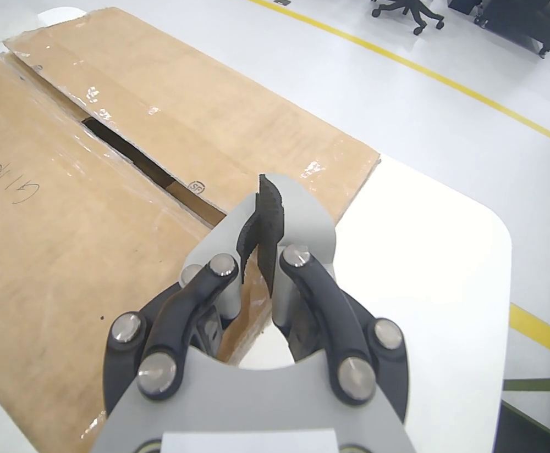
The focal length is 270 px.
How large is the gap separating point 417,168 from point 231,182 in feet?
4.440

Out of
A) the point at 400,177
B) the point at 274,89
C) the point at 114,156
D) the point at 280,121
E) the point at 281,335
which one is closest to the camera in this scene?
the point at 114,156

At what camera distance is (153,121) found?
173 millimetres

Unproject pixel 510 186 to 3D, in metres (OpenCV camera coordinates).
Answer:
(1.212, -0.195, 1.330)

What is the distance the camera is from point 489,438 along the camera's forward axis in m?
0.276

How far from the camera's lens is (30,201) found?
138 millimetres

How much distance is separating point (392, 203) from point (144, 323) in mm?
379

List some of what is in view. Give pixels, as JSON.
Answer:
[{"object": "dark slit", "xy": [128, 157]}]

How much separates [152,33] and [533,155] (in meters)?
2.078

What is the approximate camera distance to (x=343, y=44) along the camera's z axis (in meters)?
1.685

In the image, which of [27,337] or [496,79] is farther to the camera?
[496,79]

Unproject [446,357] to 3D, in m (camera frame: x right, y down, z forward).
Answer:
(0.190, 0.147, 0.306)

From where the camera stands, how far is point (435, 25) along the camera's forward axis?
2.075 m

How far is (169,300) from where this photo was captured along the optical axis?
0.074 meters

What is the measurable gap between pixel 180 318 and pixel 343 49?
2060mm

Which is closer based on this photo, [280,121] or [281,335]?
[280,121]

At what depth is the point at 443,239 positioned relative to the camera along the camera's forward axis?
14.65 inches

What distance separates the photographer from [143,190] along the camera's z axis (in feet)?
0.497
